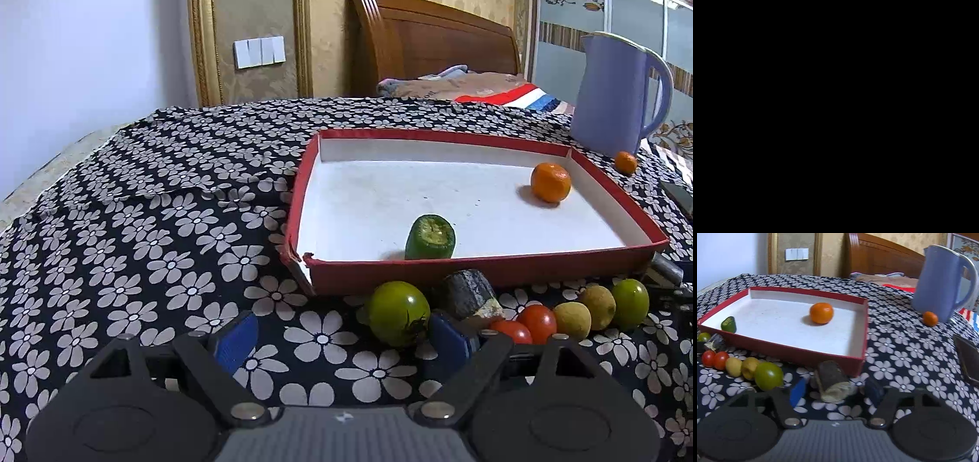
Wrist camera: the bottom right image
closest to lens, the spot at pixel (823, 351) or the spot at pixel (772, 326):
the spot at pixel (823, 351)
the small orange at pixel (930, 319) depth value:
31.4 cm
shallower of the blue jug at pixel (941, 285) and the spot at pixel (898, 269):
the blue jug at pixel (941, 285)
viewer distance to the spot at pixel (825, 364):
14.8 cm
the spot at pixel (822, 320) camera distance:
25.1 cm
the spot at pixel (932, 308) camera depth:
36.0 cm
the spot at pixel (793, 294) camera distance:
32.3 cm
